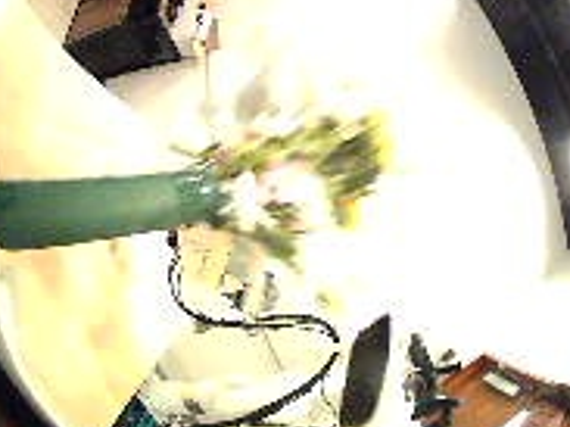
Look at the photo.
how far the surface at (269, 4) from the surface at (185, 57)
Measure in m.

~0.75 metres

So how far is the surface at (182, 70) from the surface at (185, 51), in m?

0.13 metres

Camera distance of the surface at (185, 57), in m?

About 1.33 metres from the camera.

